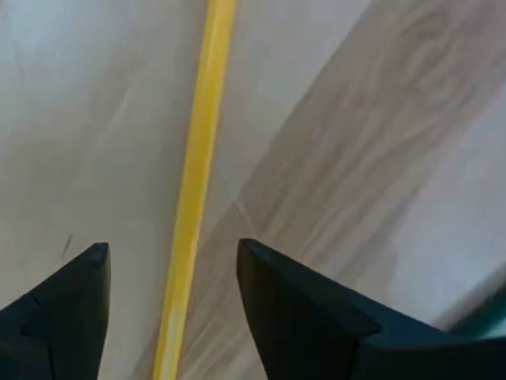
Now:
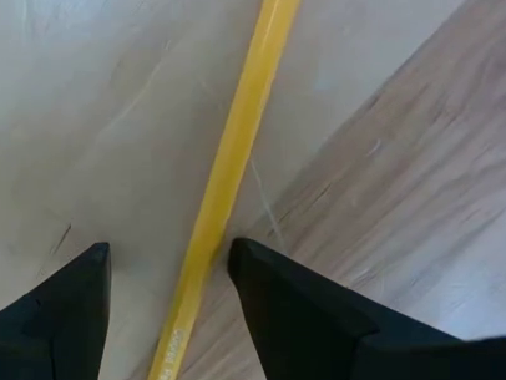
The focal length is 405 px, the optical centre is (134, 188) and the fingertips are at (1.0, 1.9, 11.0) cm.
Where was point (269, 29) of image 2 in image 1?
[212, 51]
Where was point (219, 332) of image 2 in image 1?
[208, 316]
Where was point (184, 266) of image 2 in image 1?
[171, 261]
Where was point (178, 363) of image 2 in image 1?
[178, 350]
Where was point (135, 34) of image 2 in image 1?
[105, 68]
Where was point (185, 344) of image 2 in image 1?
[181, 331]
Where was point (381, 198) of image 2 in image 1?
[327, 180]
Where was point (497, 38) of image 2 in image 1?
[395, 34]
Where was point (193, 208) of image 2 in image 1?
[173, 210]
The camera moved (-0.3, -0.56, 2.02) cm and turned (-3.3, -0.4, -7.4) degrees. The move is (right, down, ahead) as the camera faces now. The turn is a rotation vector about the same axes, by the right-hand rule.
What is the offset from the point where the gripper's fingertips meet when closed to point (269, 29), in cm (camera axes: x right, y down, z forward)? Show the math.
Match in image 1: (212, 51)
Lens distortion: small
Corrected for the turn = (212, 51) rotated by (3.3, 0.4, 7.4) degrees = (235, 36)
Shift in x = 235 - 269 = -34 px
Pixels from centre = 235 - 134 = 101 px
Depth = (focal length * move right - pixels from centre * move ahead) / shift = (405 * (-0.3) - 101 * 2.02) / (-34) = (-121.5 - 204.02) / (-34) = -325.52 / (-34) = 9.6 cm
Right of the camera = (x - centre x) * depth / focal length = (269 - 134) * 9.6 / 405 = 3.2 cm
Down from the camera = (y - centre y) * depth / focal length = (29 - 188) * 9.6 / 405 = -3.8 cm
Offset = (right, down, depth) - fingertips = (3.2, -3.8, 9.6) - (1.0, 1.9, 11.0) = (2.2, -5.7, -1.4) cm
Would closing now pinch that exact spot? no
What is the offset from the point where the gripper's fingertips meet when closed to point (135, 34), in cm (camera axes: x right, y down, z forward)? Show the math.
Match in image 1: (105, 68)
Lens distortion: small
Corrected for the turn = (105, 68) rotated by (3.3, 0.4, 7.4) degrees = (125, 40)
Shift in x = 125 - 135 = -10 px
Pixels from centre = 125 - 134 = -9 px
Depth = (focal length * move right - pixels from centre * move ahead) / shift = (405 * (-0.3) - (-9) * 2.02) / (-10) = (-121.5 - (-18.18)) / (-10) = -103.32 / (-10) = 10.3 cm
Right of the camera = (x - centre x) * depth / focal length = (135 - 134) * 10.3 / 405 = 0.0 cm
Down from the camera = (y - centre y) * depth / focal length = (34 - 188) * 10.3 / 405 = -3.9 cm
Offset = (right, down, depth) - fingertips = (0.0, -3.9, 10.3) - (1.0, 1.9, 11.0) = (-1.0, -5.8, -0.7) cm
Would closing now pinch that exact spot? no
